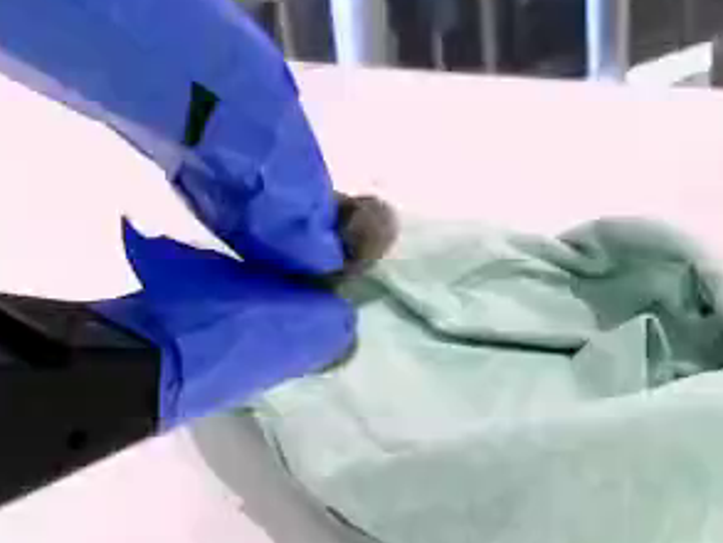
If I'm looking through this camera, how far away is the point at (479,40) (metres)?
about 2.562m
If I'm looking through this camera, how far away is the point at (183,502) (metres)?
about 0.222m
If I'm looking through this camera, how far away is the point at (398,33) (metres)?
about 2.435m
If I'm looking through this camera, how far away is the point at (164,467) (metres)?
about 0.236m
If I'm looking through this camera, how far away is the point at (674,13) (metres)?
about 2.887m
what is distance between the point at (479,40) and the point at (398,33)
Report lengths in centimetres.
about 23.7cm
